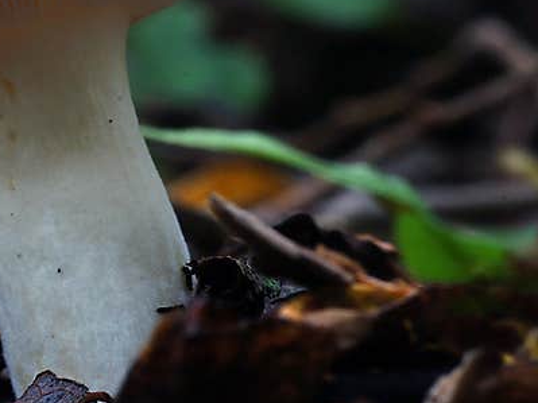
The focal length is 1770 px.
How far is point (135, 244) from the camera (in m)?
0.175
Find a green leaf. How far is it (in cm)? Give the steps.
Location: (394, 192)
Opposite edges: (148, 127), (510, 264)
Size in the image = sqrt((510 - 148)**2 + (264 - 127)**2) = 387 px
Actual size ~ 4.5 cm
Distance = focal length * actual size / size in the image = 1770 * 4.5 / 387 = 20.6 cm
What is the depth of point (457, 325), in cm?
16.4
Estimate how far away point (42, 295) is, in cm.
17.4
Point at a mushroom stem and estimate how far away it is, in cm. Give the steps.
Location: (55, 190)
Opposite edges: (10, 31), (112, 390)
Size in the image = sqrt((112 - 10)**2 + (390 - 31)**2) = 373 px
Actual size ~ 3.7 cm
Distance = focal length * actual size / size in the image = 1770 * 3.7 / 373 = 17.6 cm
